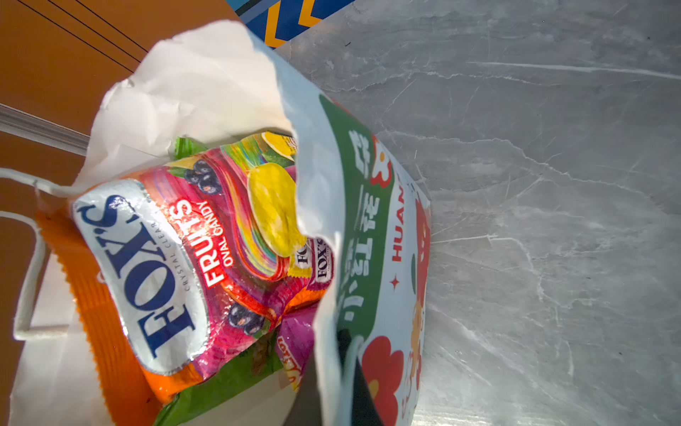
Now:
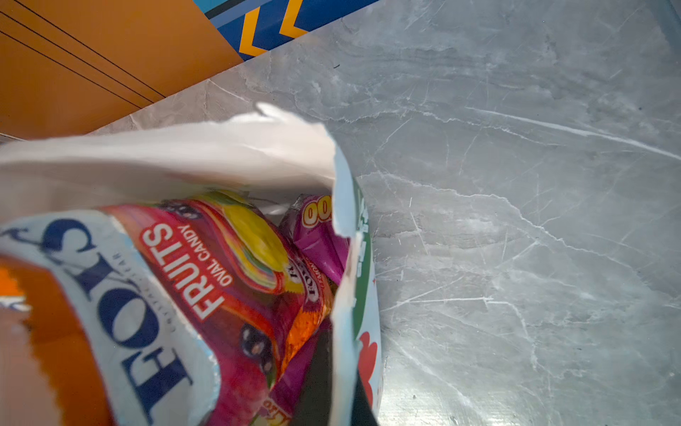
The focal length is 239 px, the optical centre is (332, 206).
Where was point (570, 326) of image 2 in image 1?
[577, 256]
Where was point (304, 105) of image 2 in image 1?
[319, 81]
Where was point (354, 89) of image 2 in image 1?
[363, 61]
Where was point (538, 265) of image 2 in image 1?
[542, 199]
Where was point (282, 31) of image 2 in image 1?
[300, 21]
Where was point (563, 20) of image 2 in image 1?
out of view
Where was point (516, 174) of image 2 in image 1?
[519, 116]
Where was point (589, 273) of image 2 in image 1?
[597, 203]
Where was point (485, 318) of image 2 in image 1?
[489, 255]
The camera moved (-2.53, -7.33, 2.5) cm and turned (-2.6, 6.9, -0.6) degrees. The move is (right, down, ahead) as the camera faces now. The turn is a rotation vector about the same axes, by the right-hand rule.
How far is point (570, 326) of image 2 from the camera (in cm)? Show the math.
Same point in image 1: (577, 256)
Lens distortion: small, but non-square pixels can throw off triangulation
Depth by eye ≈ 23.2 cm
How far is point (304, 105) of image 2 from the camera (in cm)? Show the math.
Same point in image 1: (319, 81)
Lens distortion: small, but non-square pixels can throw off triangulation
Depth by eye ≈ 37.2 cm
